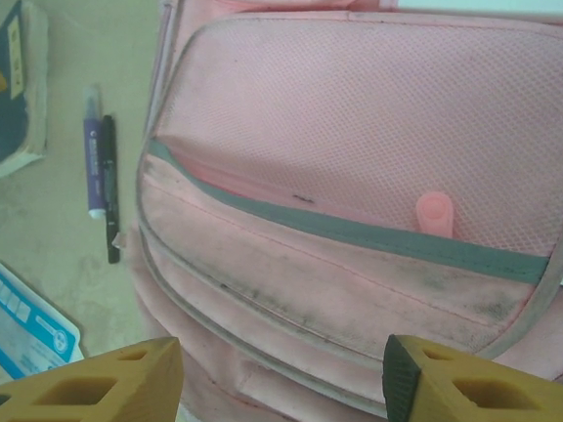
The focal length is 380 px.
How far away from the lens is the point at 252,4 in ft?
0.729

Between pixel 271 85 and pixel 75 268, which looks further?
pixel 75 268

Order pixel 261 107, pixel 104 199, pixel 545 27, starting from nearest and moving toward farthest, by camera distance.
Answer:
1. pixel 545 27
2. pixel 261 107
3. pixel 104 199

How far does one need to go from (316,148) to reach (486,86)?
7.5cm

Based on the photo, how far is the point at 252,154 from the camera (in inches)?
7.76

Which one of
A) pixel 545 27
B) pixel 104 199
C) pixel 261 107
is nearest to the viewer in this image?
pixel 545 27

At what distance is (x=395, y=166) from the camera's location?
163 millimetres

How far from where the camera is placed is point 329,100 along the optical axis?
0.180 metres

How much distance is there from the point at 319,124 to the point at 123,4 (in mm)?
316

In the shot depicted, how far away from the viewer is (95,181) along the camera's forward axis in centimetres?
35.9

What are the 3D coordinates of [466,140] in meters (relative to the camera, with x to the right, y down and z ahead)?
(0.074, -0.028, 0.151)

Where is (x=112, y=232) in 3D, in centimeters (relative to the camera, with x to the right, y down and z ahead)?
(-15.2, 2.0, 34.6)

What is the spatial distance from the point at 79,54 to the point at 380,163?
1.264 feet

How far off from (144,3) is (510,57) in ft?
1.126

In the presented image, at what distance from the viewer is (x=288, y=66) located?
194mm

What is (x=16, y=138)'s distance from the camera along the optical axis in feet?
1.379

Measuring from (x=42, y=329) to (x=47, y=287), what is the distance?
0.041 m

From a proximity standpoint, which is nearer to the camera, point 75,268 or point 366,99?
point 366,99

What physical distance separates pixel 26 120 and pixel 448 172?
1.456 feet

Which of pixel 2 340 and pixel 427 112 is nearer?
pixel 427 112

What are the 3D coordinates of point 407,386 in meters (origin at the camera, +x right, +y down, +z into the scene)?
(0.026, 0.036, 0.078)

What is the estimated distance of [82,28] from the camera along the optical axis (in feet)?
1.355

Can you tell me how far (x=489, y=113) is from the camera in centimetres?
14.9
